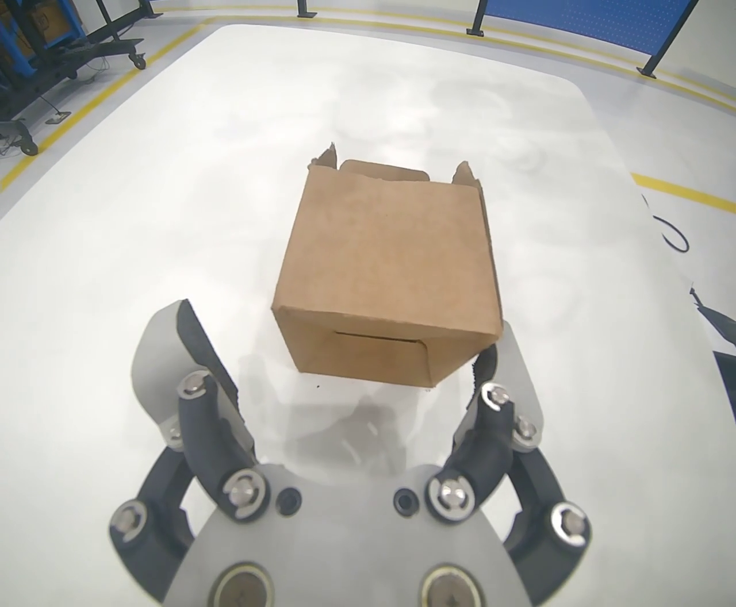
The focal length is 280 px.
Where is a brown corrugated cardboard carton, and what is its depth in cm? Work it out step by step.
Pixel: (387, 289)
Edges: (285, 254), (495, 281)
Size in the image = sqrt((495 - 285)^2 + (281 - 254)^2) = 212 px
Real size: about 7.9 cm
Distance = focal length * real size / size in the image = 280 * 7.9 / 212 = 10.4 cm
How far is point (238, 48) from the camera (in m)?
0.382
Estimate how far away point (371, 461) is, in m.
0.142
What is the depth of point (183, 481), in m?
0.076
